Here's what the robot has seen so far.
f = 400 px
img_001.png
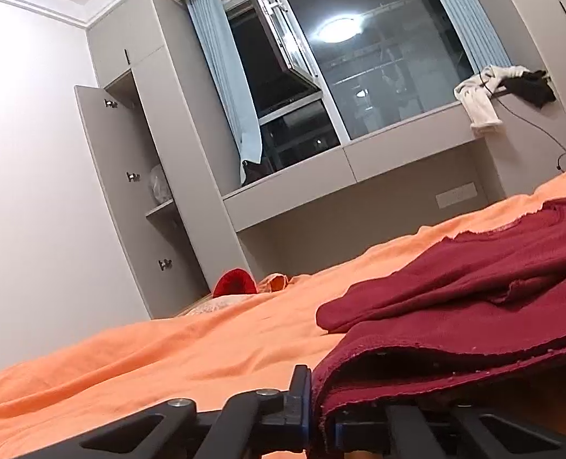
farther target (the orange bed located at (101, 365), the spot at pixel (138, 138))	The spot at pixel (138, 138).
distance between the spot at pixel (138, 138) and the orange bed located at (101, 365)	2.21m.
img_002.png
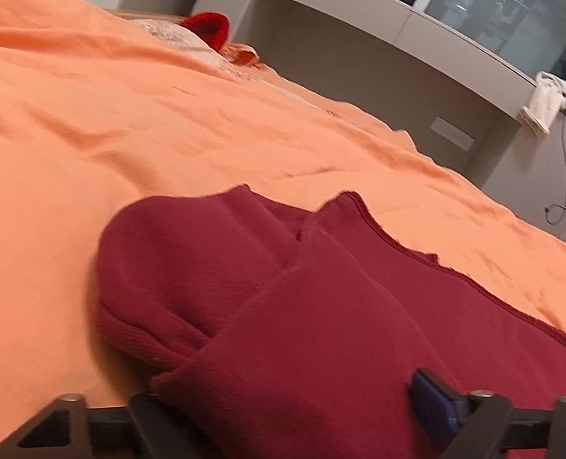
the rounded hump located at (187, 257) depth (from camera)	0.14m.
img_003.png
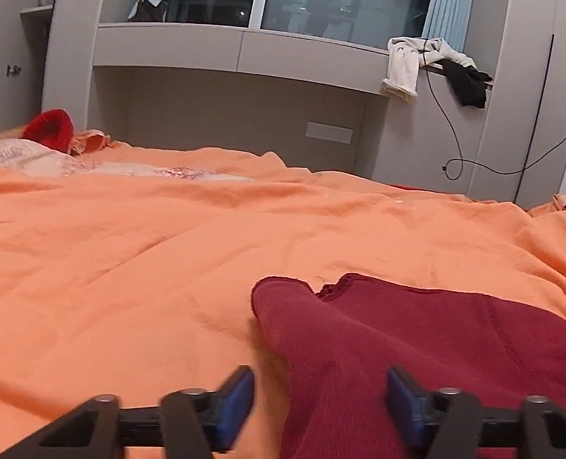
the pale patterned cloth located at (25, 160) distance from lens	0.78m.
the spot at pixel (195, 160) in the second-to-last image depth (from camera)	0.34m.
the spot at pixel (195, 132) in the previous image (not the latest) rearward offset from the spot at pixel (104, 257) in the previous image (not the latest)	0.24m.
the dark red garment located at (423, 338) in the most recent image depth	0.23m.
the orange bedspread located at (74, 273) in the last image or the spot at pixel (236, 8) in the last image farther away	The spot at pixel (236, 8) in the last image.
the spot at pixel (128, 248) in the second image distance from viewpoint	0.14m.
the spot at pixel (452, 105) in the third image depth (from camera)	1.65m.
